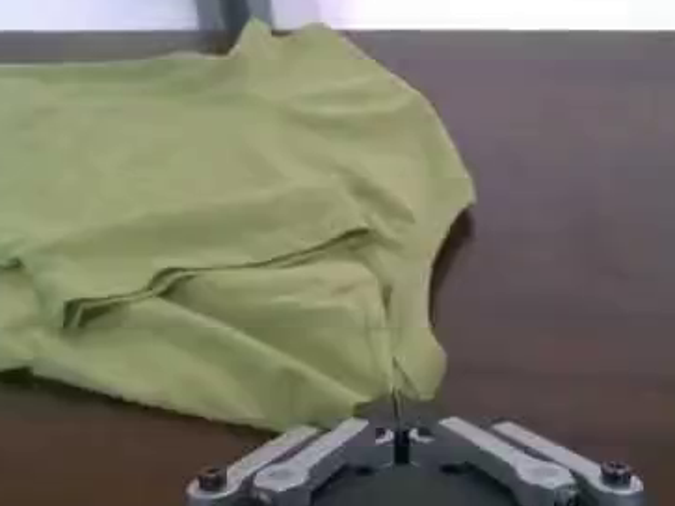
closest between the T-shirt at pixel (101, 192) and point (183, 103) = the T-shirt at pixel (101, 192)
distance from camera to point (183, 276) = 32.3 centimeters
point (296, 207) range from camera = 36.0 centimeters
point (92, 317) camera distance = 30.9 centimeters
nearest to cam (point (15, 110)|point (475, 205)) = point (475, 205)
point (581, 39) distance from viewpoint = 54.7 centimeters
